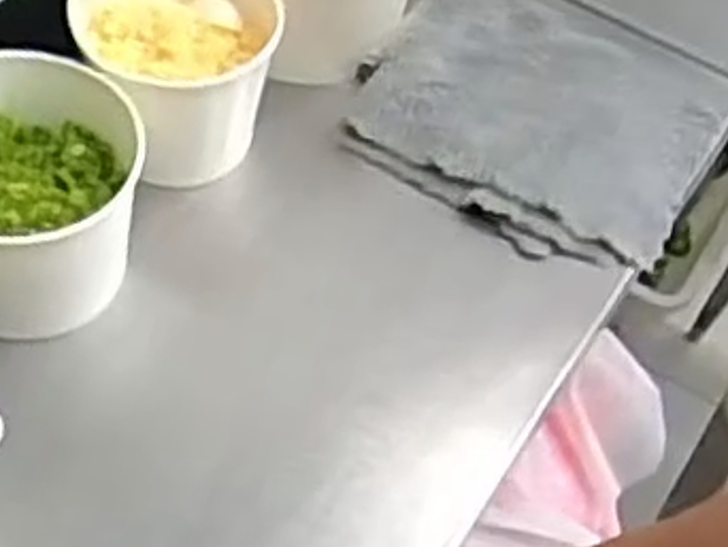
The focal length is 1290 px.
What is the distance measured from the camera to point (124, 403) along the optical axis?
1.885 feet

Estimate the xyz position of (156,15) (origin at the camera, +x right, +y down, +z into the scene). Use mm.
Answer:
(-100, -123, 630)

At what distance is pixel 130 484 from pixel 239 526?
50 millimetres

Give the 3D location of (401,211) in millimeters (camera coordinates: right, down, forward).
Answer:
(18, -30, 660)

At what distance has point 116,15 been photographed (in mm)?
628

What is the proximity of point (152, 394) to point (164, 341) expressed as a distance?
0.109ft

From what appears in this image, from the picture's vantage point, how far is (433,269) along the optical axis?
2.106ft

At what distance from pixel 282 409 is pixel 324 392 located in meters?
0.022

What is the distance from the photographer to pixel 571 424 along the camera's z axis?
2.712 feet

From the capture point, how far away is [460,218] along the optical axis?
2.154 ft

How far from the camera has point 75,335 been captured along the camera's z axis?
0.599m

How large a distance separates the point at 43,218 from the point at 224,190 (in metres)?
0.120

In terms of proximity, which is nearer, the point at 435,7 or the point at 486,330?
the point at 486,330

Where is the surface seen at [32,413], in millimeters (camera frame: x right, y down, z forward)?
(-147, 62, 562)

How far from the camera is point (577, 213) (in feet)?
2.151

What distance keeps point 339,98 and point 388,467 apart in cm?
21.5

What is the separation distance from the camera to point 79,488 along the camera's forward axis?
1.758 feet

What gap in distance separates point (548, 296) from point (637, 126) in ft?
0.387

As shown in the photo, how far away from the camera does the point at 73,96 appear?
0.593 meters
